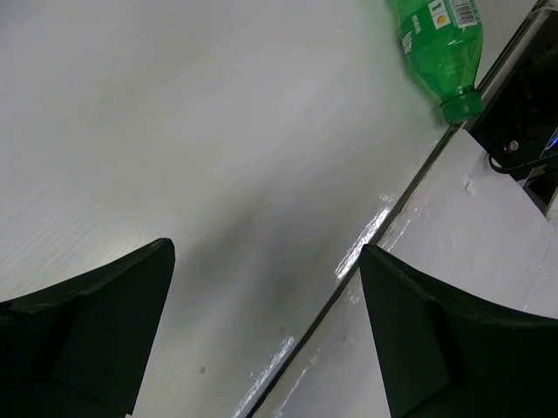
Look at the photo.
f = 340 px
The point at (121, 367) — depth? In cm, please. 10 cm
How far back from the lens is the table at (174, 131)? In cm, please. 25 cm
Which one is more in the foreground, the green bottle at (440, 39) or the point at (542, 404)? The point at (542, 404)
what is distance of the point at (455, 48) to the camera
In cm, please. 27 cm
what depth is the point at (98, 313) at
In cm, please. 9 cm
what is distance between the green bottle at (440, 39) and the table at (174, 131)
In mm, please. 222 mm
